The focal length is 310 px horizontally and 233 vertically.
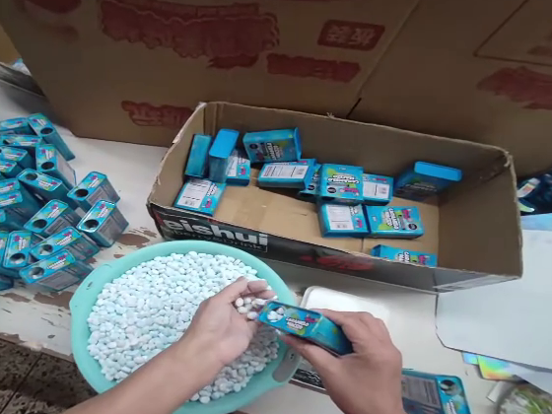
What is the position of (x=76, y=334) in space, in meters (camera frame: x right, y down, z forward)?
(-0.263, 0.222, 0.344)

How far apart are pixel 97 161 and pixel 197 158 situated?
27.4 centimetres

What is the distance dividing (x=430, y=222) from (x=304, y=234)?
0.248 metres

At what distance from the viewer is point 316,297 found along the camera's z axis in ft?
1.723

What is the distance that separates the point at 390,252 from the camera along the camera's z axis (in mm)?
598

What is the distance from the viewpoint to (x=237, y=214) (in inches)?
24.17

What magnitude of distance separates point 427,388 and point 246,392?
0.256m

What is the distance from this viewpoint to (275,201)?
659 millimetres

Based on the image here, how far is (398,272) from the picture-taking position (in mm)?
578

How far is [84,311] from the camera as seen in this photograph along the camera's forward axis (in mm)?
364

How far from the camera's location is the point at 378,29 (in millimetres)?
459

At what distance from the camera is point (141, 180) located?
0.665 metres

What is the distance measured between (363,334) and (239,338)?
117mm

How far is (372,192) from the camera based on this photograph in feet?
2.202

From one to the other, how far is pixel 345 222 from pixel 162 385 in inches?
18.77

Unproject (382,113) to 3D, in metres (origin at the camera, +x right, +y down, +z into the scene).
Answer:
(0.166, -0.197, 0.595)

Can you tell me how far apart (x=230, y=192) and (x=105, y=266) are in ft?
1.033

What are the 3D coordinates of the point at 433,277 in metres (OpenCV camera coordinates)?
(0.282, 0.174, 0.619)
